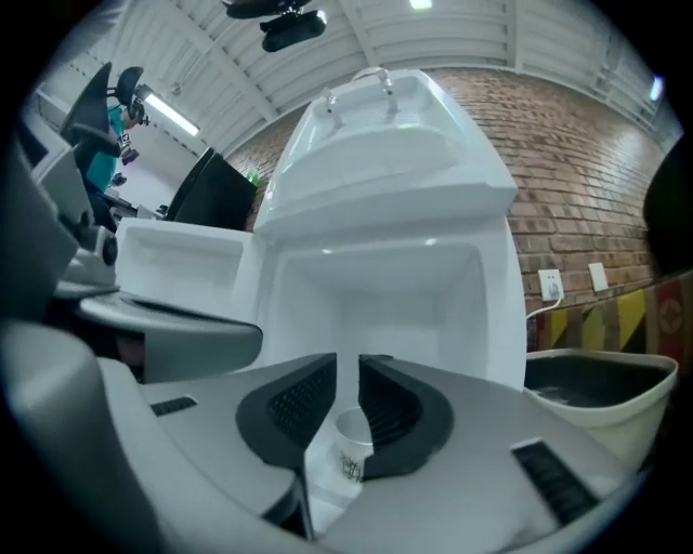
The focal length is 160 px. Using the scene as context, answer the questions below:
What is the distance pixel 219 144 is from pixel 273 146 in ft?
7.46

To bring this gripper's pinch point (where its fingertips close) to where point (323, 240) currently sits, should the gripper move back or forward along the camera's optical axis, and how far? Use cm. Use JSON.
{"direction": "forward", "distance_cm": 9.7}

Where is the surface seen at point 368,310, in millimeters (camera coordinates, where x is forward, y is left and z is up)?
(322, -44, -73)

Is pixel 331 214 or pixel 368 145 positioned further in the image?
pixel 331 214

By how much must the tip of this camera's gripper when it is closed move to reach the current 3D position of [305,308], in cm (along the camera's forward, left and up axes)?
(14.6, 5.8, -0.3)

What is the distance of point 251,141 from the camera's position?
5.131ft

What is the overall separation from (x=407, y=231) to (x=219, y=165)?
3.503ft

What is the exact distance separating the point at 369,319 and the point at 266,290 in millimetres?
201

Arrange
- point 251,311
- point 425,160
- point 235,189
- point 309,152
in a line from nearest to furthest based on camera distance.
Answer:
point 425,160 < point 309,152 < point 251,311 < point 235,189

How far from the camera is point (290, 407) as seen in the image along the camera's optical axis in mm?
64

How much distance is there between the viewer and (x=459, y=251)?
5.88 inches

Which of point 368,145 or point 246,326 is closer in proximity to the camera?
point 246,326

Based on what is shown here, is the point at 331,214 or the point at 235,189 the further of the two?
the point at 235,189

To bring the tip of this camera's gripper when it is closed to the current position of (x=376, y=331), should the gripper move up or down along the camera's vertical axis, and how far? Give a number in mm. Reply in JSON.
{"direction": "down", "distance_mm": 60}

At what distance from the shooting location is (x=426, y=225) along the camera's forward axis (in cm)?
15.7

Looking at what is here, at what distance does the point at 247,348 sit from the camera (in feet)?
0.31

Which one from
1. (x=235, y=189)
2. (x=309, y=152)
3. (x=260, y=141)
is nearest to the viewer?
(x=309, y=152)

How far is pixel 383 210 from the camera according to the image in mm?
155

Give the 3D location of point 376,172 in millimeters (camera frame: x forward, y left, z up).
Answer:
(139, -28, 96)

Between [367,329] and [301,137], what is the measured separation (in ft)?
1.33

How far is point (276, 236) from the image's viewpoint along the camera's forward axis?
0.708 feet

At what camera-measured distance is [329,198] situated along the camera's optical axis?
160mm

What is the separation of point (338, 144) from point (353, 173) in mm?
34

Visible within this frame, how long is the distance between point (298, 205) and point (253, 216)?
0.88 meters

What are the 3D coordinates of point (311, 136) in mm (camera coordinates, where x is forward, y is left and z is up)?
(272, 72, 280)

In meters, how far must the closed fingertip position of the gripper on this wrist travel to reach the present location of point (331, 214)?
0.14

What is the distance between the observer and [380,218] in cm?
16.6
